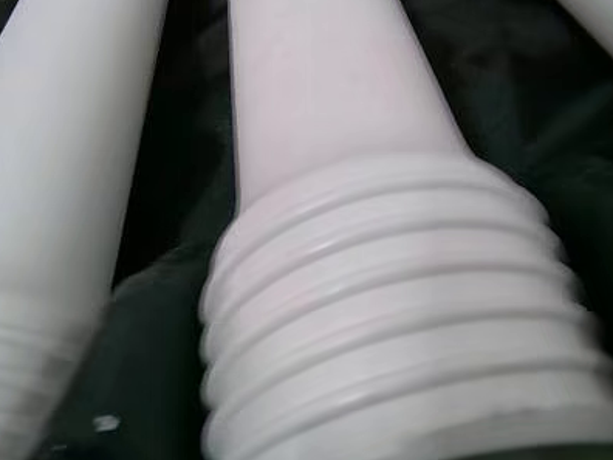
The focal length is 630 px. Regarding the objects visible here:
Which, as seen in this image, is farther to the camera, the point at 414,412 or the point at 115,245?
the point at 115,245

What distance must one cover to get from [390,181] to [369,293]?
0.039 ft

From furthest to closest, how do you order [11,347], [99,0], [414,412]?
[99,0] → [11,347] → [414,412]

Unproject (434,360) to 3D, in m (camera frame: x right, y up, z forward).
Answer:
(0.013, -0.013, 0.063)

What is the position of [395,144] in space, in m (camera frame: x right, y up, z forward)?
(0.011, 0.010, 0.073)

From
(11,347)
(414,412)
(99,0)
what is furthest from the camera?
(99,0)

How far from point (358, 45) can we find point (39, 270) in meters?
0.05

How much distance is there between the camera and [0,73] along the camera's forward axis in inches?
4.15

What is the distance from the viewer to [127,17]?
0.395ft

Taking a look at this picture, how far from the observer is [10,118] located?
0.10 meters

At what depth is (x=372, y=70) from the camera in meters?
0.08

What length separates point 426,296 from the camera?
0.208 ft

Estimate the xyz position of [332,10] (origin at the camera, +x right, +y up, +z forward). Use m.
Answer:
(0.004, 0.034, 0.093)

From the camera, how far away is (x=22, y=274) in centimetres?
8.5

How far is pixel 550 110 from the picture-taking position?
10.0cm

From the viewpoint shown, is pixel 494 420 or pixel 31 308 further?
pixel 31 308

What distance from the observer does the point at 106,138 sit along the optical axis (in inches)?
4.06

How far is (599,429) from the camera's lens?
0.07 m

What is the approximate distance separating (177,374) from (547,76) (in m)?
0.08

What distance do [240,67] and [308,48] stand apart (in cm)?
1.3

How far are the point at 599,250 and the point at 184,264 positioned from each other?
0.05 m

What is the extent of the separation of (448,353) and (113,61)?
0.08 meters
